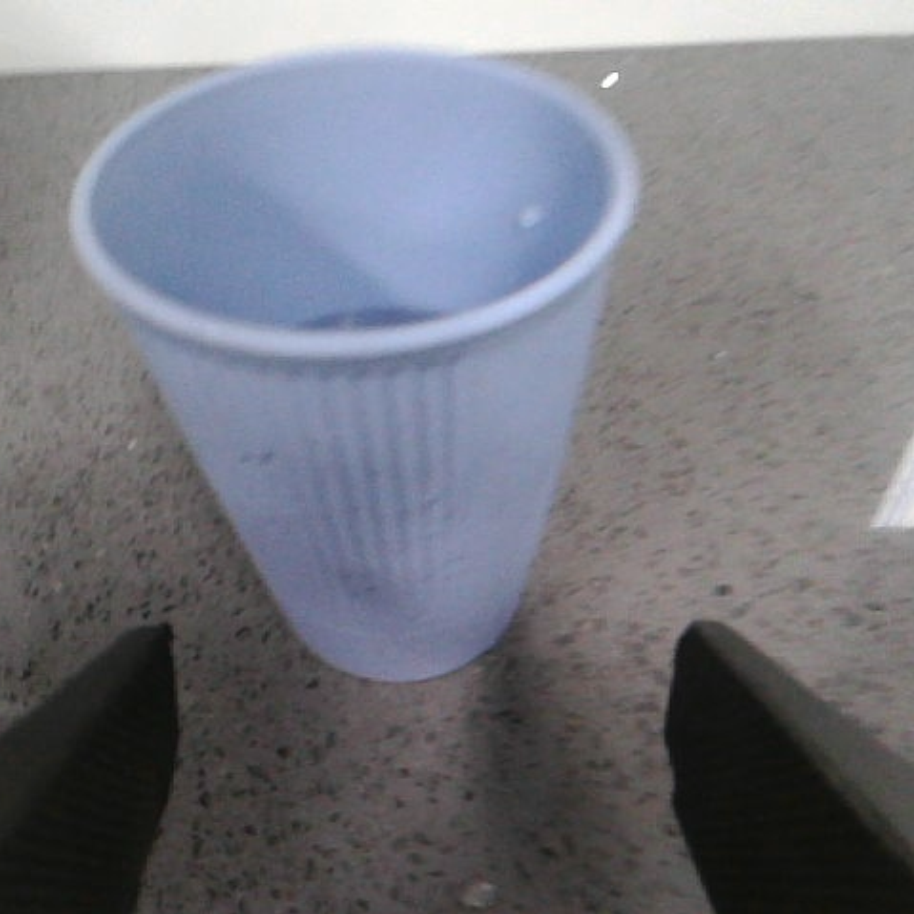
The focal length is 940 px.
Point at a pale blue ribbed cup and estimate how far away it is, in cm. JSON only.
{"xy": [348, 249], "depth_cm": 18.6}
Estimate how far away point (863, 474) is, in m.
0.24
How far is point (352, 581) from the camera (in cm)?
16.1
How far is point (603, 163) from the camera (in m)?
0.14
